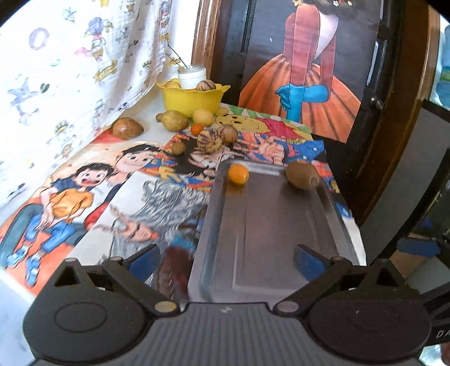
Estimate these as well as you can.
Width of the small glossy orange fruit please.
About 3 cm.

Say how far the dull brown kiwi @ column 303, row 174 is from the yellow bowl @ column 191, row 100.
About 36 cm.

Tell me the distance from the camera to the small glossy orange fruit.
About 34 cm.

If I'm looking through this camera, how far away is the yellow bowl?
About 51 cm.

